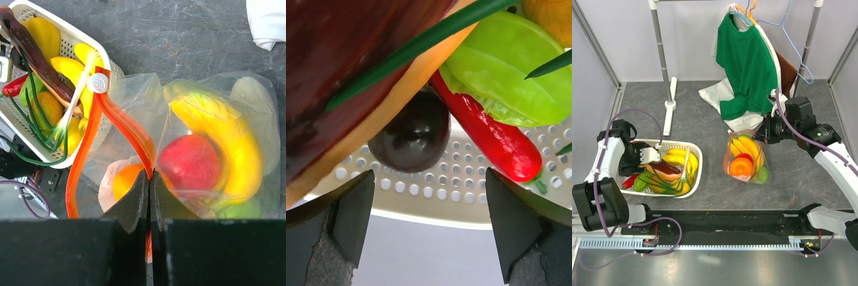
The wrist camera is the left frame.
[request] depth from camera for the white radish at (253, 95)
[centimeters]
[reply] 29 centimeters
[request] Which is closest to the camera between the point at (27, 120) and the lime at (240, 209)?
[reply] the lime at (240, 209)
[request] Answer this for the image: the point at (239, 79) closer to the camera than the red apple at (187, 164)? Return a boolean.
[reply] false
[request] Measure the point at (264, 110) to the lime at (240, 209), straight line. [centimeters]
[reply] 12 centimeters
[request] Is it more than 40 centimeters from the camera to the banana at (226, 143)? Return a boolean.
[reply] false
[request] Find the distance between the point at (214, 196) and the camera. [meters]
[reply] 0.25 meters
